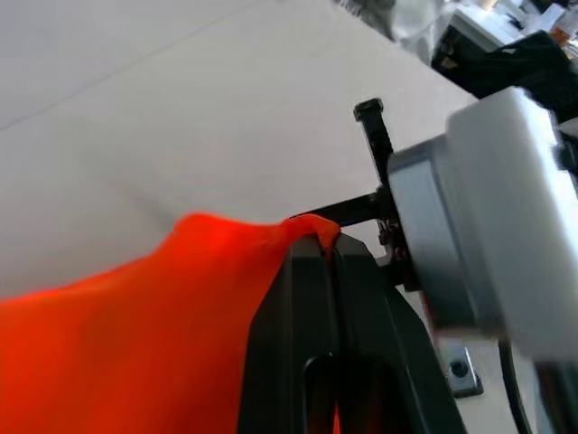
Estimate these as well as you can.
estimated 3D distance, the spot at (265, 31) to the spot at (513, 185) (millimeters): 398
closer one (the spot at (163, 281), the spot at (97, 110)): spot at (163, 281)
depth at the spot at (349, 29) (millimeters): 510
